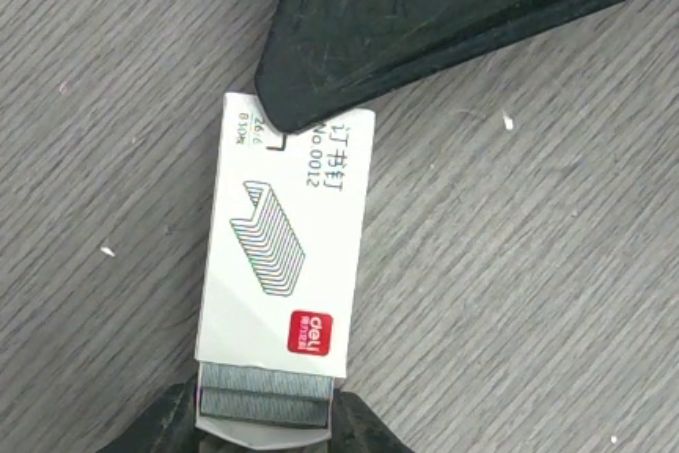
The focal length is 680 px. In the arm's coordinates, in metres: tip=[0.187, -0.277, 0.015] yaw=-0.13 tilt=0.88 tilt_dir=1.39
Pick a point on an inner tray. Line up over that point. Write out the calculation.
Inner tray: at (266, 436)
Where the gripper would land: (257, 405)
Offset right in the picture ≈ 0.002 m
Offset up in the picture ≈ -0.005 m
Picture right, in the arm's axes = (cos(yaw), sin(yaw)) = (cos(-0.13), sin(-0.13)) = (0.992, -0.130)
Picture up, in the arm's axes = (-sin(yaw), cos(yaw)) = (0.130, 0.992)
Move = offset right × picture right + offset up × picture up = 0.002 × (0.992, -0.130) + (-0.005) × (0.130, 0.992) = (0.001, -0.005) m
Target = tip + move = (0.187, -0.277) + (0.001, -0.005) = (0.188, -0.282) m
Distance to move = √(0.001² + (-0.005)²) = 0.005 m
Lined up already (within 0.02 m)? 0.005 < 0.02, so yes
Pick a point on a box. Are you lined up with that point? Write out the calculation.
Box: at (282, 257)
Where the gripper would land: (257, 405)
Offset right in the picture ≈ 0.005 m
Offset up in the picture ≈ 0.031 m
Picture right, in the arm's axes = (cos(yaw), sin(yaw)) = (cos(-0.13), sin(-0.13)) = (0.992, -0.130)
Picture up, in the arm's axes = (-sin(yaw), cos(yaw)) = (0.130, 0.992)
Move = offset right × picture right + offset up × picture up = 0.005 × (0.992, -0.130) + 0.031 × (0.130, 0.992) = (0.009, 0.030) m
Target = tip + move = (0.187, -0.277) + (0.009, 0.030) = (0.196, -0.247) m
Distance to move = √(0.009² + 0.030²) = 0.031 m
Lined up (within 0.02 m)? 0.031 ≥ 0.02, so no
